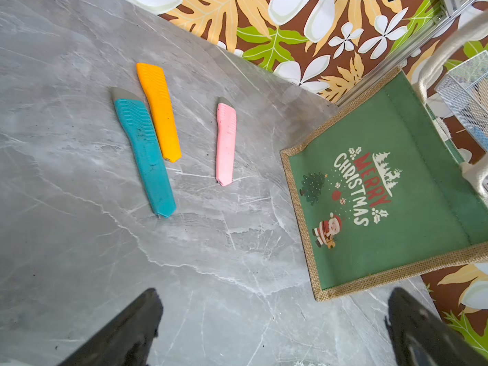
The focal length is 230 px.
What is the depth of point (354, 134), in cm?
35.9
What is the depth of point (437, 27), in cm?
65.9
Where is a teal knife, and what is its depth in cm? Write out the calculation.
Location: (134, 116)
Endpoints: (124, 89), (170, 215)
Apparent size = √((170 - 124)² + (215 - 89)²) = 134 px
Real size ≈ 16.4 cm
Depth = focal length · real size / apparent size = 230 · 16.4 / 134 = 28.1 cm
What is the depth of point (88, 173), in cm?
22.7
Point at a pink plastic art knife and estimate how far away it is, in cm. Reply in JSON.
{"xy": [225, 110], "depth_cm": 38.4}
